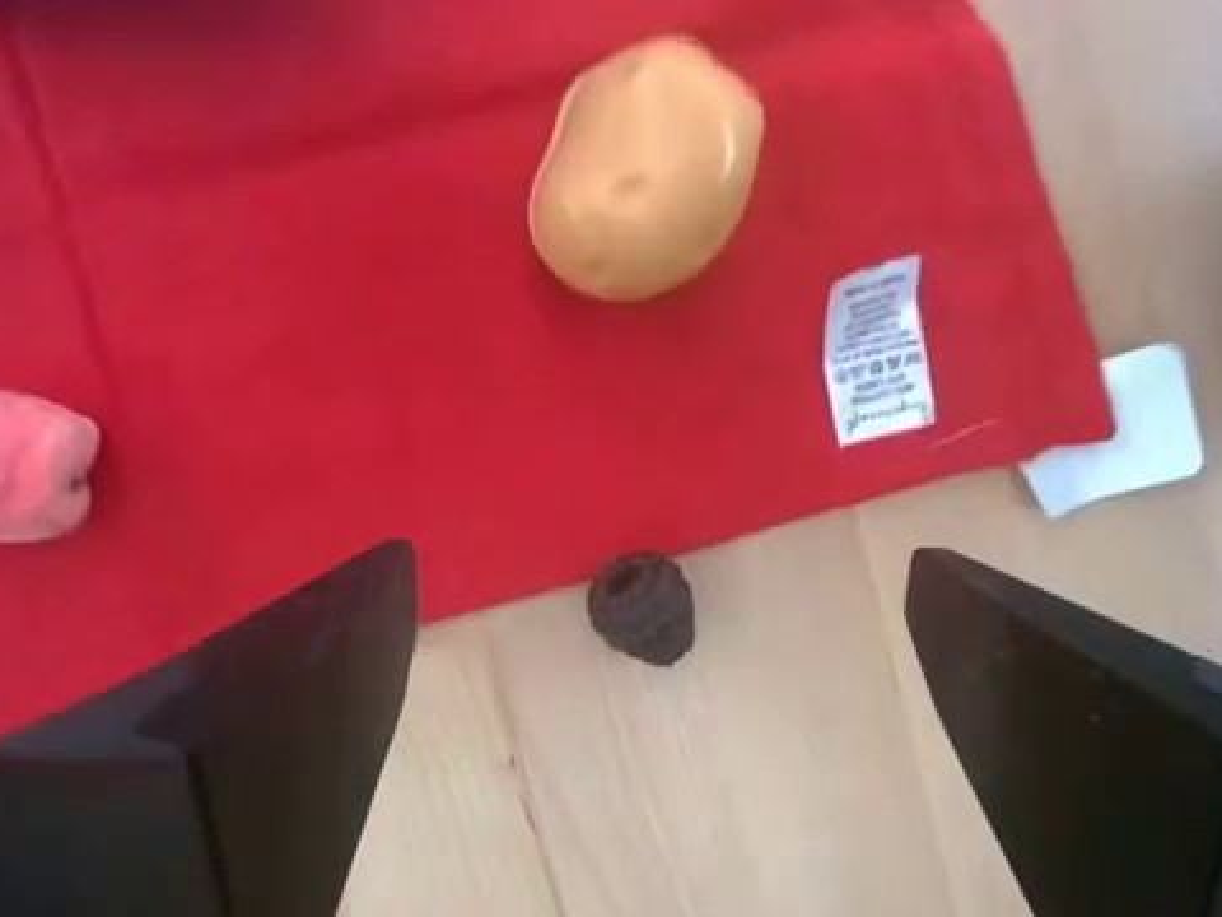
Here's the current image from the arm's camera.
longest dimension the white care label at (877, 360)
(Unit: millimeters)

Maybe 40 mm.

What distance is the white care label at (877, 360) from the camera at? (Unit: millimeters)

The depth is 197 mm.

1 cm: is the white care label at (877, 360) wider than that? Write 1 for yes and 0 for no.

1

